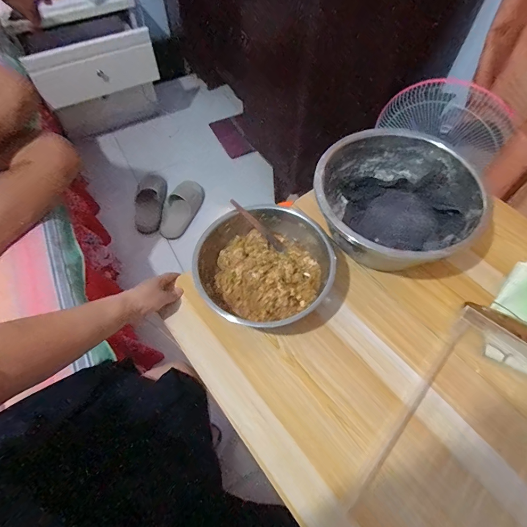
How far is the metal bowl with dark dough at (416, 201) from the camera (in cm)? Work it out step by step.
Opposite edges: (315, 200), (490, 200)
True size ~ 32.6 cm
Size in the image = 490 - 315 = 175 px
Focal length ~ 340 px
Distance from the camera = focal length * true size / size in the image = 340 * 32.6 / 175 = 63.3 cm
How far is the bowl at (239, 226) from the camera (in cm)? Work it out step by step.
Opposite edges: (191, 266), (336, 266)
True size ~ 25.6 cm
Size in the image = 336 - 191 = 145 px
Distance from the camera = focal length * true size / size in the image = 340 * 25.6 / 145 = 60.0 cm
